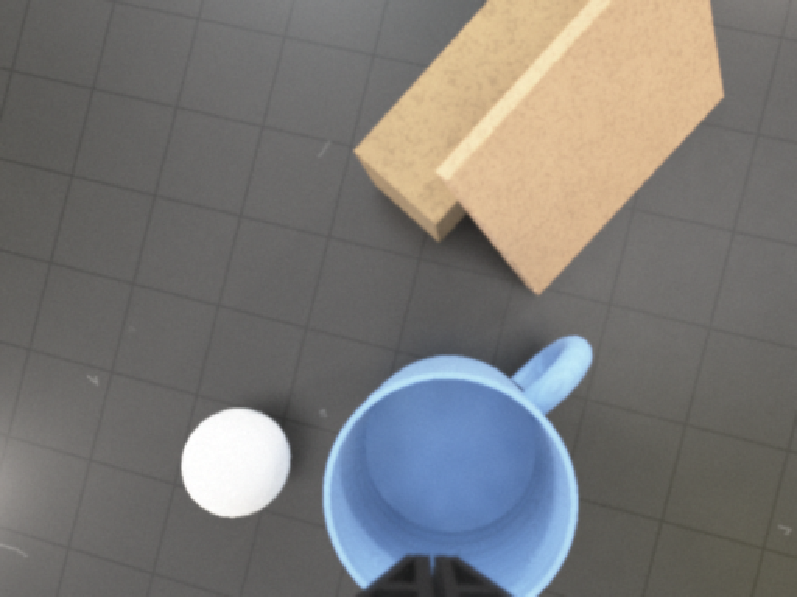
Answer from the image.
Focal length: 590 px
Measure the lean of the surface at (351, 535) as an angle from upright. 0 deg
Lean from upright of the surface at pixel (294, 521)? 90 deg
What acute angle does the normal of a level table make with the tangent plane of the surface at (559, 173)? 37 deg
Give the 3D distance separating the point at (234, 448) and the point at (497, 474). 0.11m
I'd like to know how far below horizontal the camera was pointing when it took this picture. 85 deg
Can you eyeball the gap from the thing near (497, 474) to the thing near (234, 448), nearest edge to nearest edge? 0.03m
